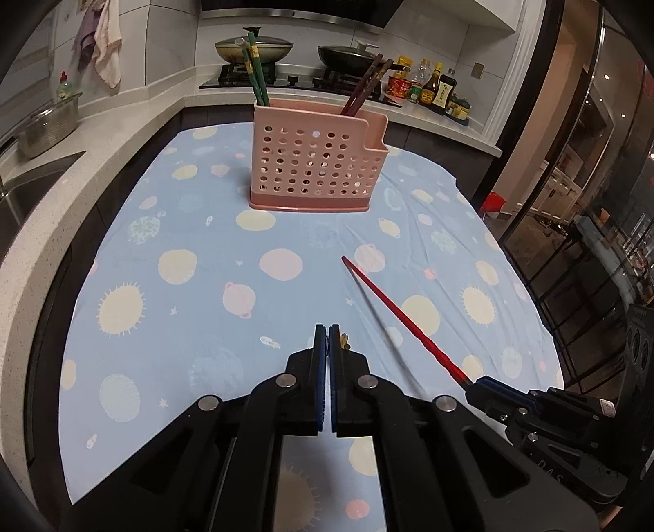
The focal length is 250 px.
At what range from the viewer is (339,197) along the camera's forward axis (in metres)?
0.355

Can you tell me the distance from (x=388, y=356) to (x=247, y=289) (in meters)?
0.159

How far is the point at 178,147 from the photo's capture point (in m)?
0.421

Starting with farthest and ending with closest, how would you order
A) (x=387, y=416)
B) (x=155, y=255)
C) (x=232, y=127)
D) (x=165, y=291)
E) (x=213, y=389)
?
(x=232, y=127)
(x=155, y=255)
(x=165, y=291)
(x=213, y=389)
(x=387, y=416)

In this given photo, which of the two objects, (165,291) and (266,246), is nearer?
(165,291)

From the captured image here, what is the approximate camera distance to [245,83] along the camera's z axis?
0.687 m

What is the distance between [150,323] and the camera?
20.0cm

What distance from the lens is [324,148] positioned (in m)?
0.288

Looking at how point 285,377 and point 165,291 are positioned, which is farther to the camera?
point 165,291

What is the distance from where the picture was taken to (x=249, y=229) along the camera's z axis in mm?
309

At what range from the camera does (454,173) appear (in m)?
0.994

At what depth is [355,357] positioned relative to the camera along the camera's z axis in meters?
0.097

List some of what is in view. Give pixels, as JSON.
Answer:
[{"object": "counter", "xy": [63, 210]}]

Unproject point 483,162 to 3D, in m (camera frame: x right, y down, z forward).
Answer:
(0.742, -0.491, 0.956)

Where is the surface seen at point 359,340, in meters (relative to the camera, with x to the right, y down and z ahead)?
(0.032, 0.074, 0.241)

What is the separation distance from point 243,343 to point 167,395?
0.293 feet

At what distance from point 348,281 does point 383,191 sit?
22.9cm

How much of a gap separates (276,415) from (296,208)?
1.025 ft
